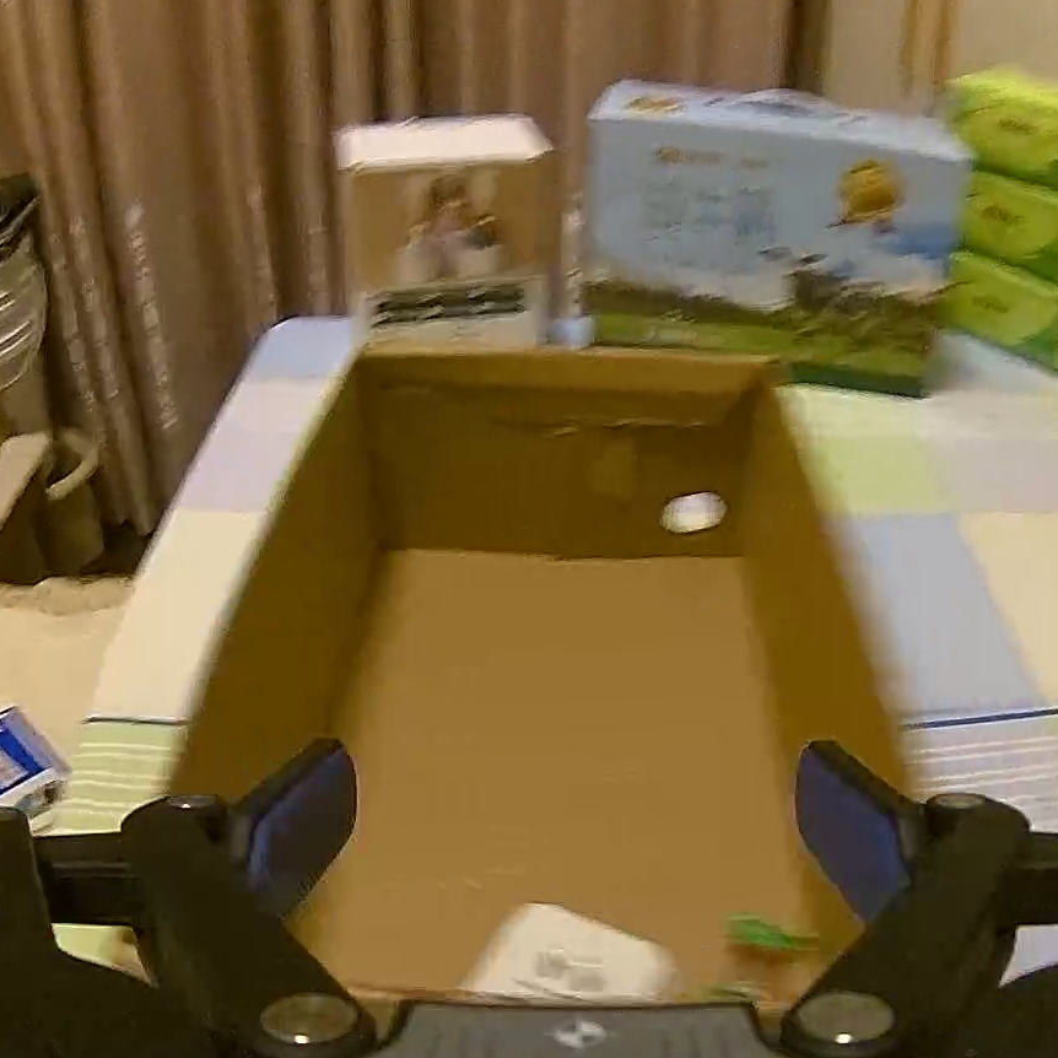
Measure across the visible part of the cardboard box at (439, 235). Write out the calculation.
Actual size ≈ 14.5 cm
Edge pixels: (344, 242), (559, 227)
Apparent size = √((559 − 344)² + (242 − 227)²) = 216 px
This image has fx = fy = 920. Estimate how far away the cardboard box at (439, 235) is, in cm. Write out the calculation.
Distance from the camera = focal length × actual size ÷ apparent size = 920 × 14.5 ÷ 216 = 61.8 cm
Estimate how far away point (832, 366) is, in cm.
68.6
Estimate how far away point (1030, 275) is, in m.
0.717
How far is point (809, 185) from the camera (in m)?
0.605
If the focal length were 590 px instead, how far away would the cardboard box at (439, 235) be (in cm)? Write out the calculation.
Distance from the camera = focal length × actual size ÷ apparent size = 590 × 14.5 ÷ 216 = 39.6 cm
